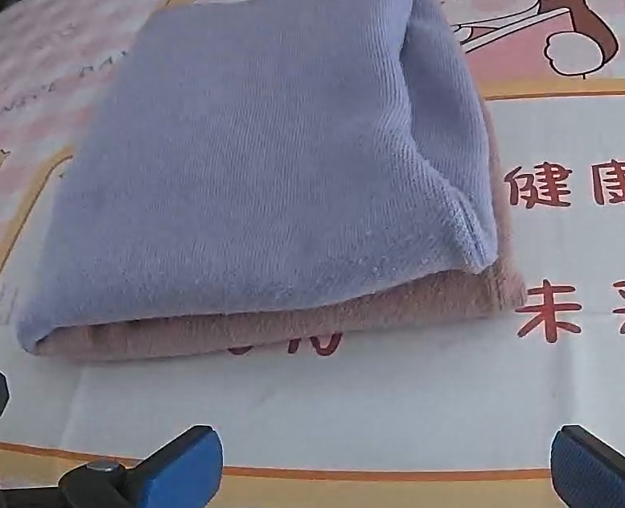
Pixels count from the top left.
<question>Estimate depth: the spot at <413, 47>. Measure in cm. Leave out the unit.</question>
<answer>24.9</answer>
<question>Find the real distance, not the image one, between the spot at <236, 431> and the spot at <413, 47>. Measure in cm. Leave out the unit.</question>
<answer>17.3</answer>
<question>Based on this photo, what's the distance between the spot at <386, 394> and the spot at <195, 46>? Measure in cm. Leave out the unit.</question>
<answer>20.2</answer>
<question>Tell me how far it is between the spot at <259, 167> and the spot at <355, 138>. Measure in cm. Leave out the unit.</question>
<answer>3.8</answer>
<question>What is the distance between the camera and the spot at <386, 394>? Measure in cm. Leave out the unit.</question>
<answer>20.1</answer>
